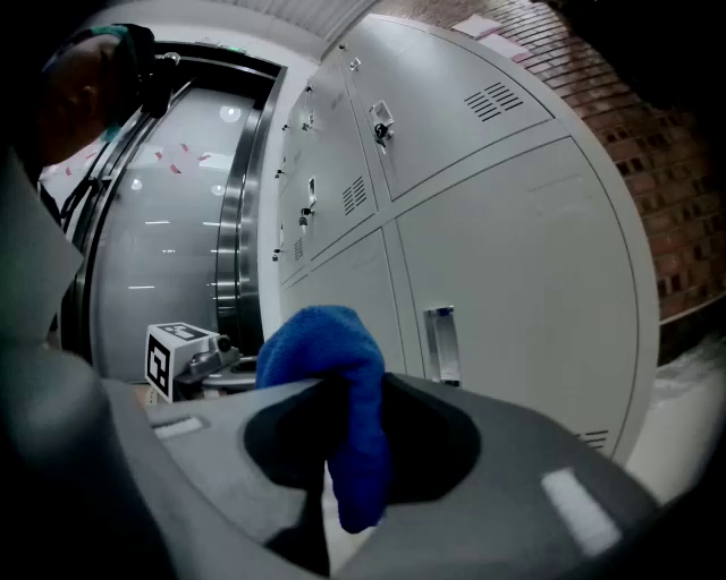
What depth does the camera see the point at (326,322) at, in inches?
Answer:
3.5 inches.
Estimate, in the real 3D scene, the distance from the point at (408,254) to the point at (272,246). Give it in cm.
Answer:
70.0 centimetres.
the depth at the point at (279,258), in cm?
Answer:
70.0 centimetres.
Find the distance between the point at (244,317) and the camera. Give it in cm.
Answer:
63.4 centimetres.
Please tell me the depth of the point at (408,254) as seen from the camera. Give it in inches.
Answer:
9.5 inches.
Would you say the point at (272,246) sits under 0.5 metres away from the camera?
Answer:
No.
